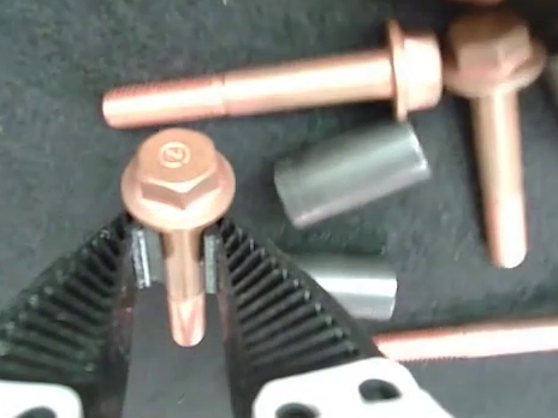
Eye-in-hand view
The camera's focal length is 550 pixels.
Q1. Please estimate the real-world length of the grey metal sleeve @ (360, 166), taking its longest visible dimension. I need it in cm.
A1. Probably 3.4 cm.

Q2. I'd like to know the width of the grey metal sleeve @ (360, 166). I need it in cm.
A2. My estimate is 1.6 cm.

